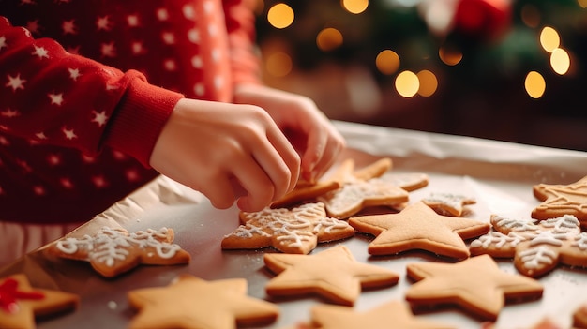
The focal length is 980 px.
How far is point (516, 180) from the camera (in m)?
0.683
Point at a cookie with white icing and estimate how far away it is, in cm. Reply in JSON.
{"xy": [121, 249], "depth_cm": 55.4}
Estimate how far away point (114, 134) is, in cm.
56.2
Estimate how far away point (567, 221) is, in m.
0.584
